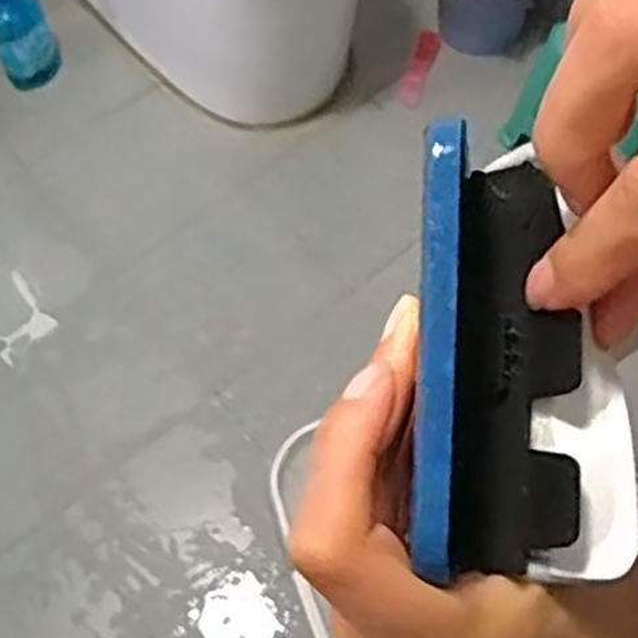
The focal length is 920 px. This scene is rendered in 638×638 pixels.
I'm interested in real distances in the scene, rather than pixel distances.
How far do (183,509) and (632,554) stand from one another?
3.776 ft

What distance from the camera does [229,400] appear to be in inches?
53.98

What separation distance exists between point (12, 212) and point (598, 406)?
56.87 inches

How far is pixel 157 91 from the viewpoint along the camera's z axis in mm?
1625

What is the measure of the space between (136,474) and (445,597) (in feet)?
3.834

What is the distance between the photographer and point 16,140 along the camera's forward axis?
1563 millimetres

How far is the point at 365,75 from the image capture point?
162.0 centimetres

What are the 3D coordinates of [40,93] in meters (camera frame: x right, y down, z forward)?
(-0.484, -0.391, 1.585)

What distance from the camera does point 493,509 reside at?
0.222m

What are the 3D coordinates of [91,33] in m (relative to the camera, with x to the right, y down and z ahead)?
(-0.406, -0.507, 1.629)

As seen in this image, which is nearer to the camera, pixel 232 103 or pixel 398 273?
pixel 398 273

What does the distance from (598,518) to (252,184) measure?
1353 millimetres

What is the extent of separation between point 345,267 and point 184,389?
0.340 m

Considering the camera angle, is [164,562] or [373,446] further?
[164,562]

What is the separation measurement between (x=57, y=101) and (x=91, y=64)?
3.59 inches

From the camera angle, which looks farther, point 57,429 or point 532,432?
point 57,429

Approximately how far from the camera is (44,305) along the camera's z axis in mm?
1474

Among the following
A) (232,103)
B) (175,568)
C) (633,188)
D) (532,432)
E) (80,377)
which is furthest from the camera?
(232,103)

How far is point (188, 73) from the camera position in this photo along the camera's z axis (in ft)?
5.124

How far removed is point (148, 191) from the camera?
157.7 cm

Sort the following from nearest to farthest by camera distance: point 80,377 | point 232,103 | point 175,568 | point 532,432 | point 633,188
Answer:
point 633,188 < point 532,432 < point 175,568 < point 80,377 < point 232,103

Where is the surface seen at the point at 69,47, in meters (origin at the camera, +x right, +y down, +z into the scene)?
(-0.437, -0.477, 1.604)

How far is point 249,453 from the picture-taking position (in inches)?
53.15
